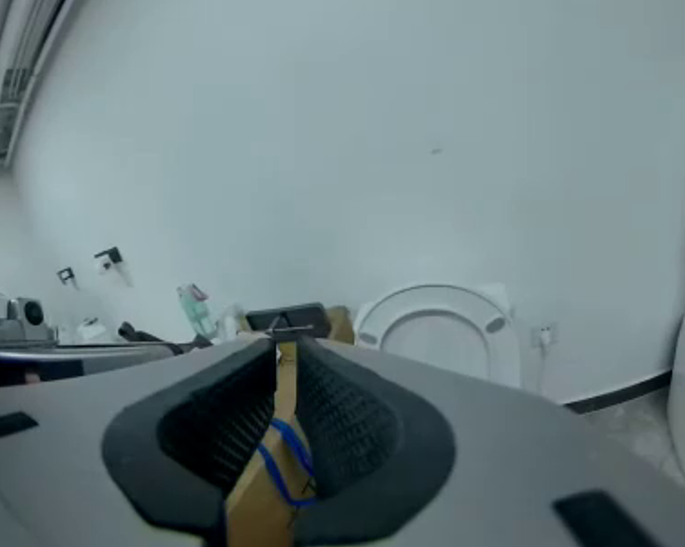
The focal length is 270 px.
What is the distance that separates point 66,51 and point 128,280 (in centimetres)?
149.8

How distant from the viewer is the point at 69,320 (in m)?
2.13

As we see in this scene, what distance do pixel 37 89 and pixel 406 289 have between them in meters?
2.69

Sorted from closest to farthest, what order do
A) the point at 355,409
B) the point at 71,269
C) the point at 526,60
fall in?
the point at 355,409
the point at 526,60
the point at 71,269

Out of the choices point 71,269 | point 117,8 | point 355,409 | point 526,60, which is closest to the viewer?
point 355,409

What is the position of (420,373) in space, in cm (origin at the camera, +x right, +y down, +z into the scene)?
(2.4, 3.1, 8.8)

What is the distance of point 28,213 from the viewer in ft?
5.67

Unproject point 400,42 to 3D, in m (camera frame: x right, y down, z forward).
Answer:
(0.174, -0.551, 0.536)

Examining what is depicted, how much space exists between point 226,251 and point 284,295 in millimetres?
285

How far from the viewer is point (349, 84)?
2.020 feet

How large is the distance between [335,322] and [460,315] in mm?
414

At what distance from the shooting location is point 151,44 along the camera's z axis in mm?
656

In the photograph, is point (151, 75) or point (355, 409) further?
point (151, 75)

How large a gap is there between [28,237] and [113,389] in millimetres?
3871

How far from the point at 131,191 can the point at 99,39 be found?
0.83m

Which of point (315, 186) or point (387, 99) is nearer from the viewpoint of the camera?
point (387, 99)

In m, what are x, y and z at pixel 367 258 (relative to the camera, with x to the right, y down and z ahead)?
(0.077, -0.042, 0.851)

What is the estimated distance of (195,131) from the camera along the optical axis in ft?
2.61

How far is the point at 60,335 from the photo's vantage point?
1.79m

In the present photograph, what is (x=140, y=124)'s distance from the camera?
0.85 m

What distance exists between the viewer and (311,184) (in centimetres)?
78.3

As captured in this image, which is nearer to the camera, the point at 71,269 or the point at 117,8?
the point at 117,8

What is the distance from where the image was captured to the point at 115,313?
165.9 cm
